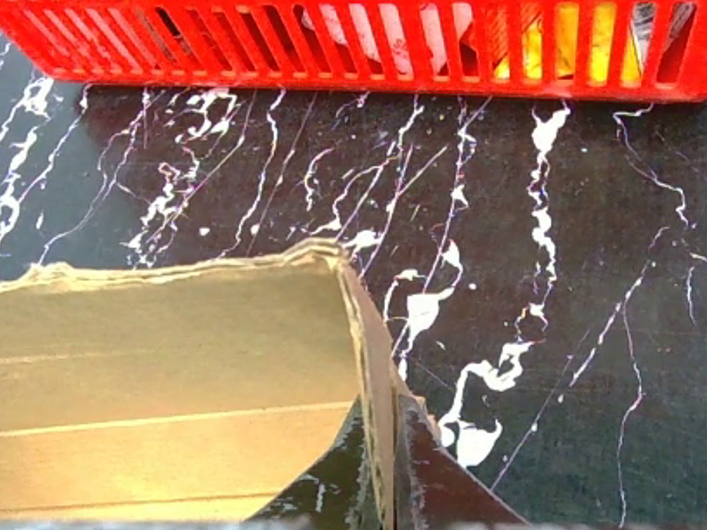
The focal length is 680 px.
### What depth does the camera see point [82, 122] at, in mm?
about 420 millimeters

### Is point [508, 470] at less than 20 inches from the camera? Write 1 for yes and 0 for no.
1

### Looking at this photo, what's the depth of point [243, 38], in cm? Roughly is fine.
about 34 centimeters

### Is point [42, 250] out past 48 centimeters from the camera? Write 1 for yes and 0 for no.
0

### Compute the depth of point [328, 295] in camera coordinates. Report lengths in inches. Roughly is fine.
about 5 inches

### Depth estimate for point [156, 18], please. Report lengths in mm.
about 353 millimeters

